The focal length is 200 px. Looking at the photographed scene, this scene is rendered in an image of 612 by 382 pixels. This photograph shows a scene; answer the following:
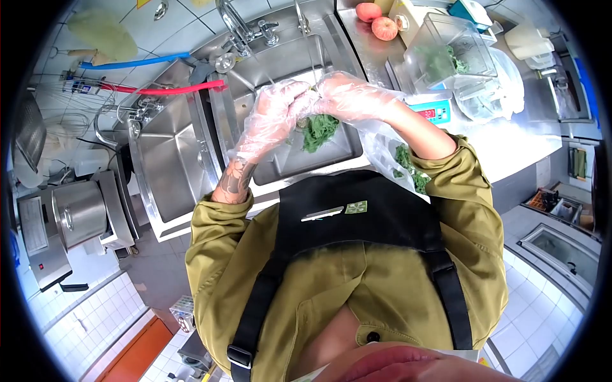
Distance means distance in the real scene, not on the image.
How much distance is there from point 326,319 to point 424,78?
481mm

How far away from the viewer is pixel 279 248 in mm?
268

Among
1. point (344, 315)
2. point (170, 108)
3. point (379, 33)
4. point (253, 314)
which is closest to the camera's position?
point (344, 315)

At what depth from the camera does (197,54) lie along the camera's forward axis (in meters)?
0.46

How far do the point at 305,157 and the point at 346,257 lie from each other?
0.67m

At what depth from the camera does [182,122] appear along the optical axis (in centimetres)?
89.9

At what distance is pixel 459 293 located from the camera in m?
0.14

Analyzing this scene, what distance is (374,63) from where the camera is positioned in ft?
1.57

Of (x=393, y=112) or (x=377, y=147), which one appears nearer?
(x=393, y=112)

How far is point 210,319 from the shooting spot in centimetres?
17.1

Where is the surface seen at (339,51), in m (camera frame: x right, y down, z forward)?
(0.098, -0.446, 0.501)

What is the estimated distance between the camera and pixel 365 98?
0.730 ft

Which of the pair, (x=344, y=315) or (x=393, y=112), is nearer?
(x=344, y=315)

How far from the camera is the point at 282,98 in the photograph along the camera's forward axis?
23.6 centimetres

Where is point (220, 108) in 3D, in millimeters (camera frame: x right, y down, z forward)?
(-294, -277, 562)

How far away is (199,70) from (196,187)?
667 mm

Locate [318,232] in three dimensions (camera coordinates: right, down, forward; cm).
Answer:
(1.4, 5.7, 27.8)

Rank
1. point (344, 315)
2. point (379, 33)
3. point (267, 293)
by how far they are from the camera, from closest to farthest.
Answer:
point (344, 315) < point (267, 293) < point (379, 33)

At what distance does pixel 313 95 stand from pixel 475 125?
25.12 inches

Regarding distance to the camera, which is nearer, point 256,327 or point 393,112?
point 256,327

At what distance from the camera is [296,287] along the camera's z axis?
0.20 meters

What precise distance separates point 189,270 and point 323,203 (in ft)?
0.85

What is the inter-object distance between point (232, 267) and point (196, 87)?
2.021 feet
